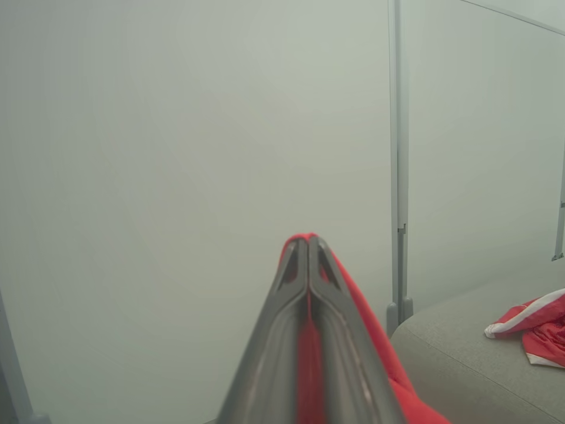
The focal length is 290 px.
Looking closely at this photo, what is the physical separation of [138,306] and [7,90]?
1.445 ft

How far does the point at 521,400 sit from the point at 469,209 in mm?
751

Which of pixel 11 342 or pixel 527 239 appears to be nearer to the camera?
pixel 11 342

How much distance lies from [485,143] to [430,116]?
11.93 inches

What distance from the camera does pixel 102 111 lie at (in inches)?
21.23

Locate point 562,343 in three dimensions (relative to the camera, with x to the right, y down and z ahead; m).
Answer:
(0.426, 0.202, 0.389)

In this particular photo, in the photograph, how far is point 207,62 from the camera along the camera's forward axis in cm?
59.2

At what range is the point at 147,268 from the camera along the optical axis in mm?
609

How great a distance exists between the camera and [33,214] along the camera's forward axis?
0.524 m

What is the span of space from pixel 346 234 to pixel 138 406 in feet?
2.037

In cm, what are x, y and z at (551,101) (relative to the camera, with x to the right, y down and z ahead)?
(115.6, -47.7, 109.3)

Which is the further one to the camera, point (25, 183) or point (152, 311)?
point (152, 311)

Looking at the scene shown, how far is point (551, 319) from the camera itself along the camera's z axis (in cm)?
40.9

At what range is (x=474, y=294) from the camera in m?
0.656

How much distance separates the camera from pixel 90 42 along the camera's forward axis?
1.691 feet

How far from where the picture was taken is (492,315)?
1.778 feet

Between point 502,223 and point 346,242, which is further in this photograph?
point 502,223

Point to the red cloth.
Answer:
(382, 353)
